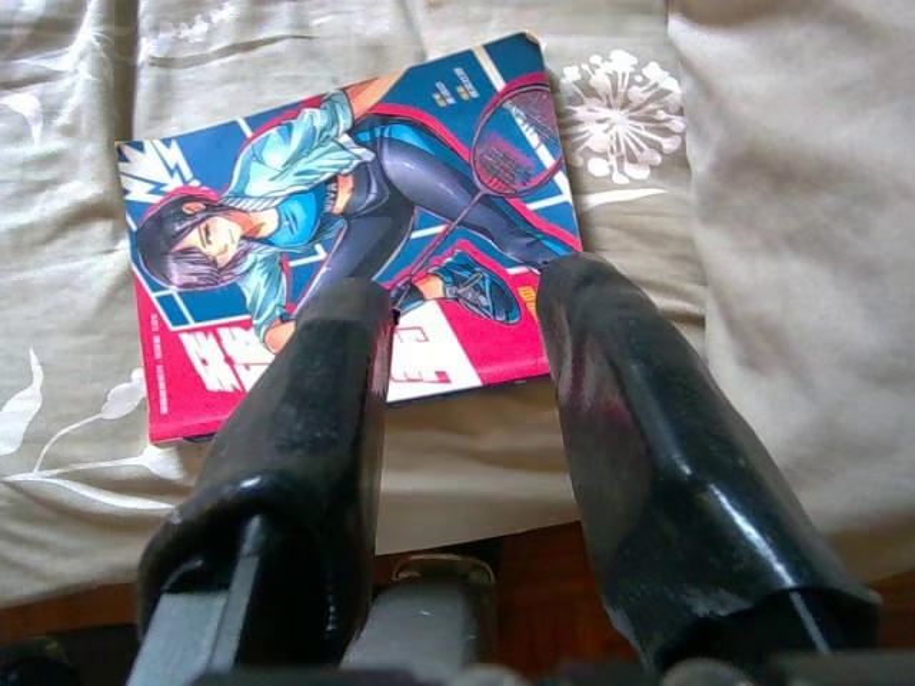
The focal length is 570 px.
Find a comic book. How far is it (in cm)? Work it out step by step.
Pixel: (418, 179)
Edge pixels: (134, 276), (569, 198)
Size in pixels = √((569 − 134)² + (276 − 198)²) = 442 px
Real size ≈ 20.1 cm
Distance from the camera = focal length × real size ÷ size in pixels = 570 × 20.1 ÷ 442 = 25.9 cm
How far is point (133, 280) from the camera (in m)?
0.279
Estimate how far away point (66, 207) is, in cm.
28.8
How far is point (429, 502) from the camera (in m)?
0.263
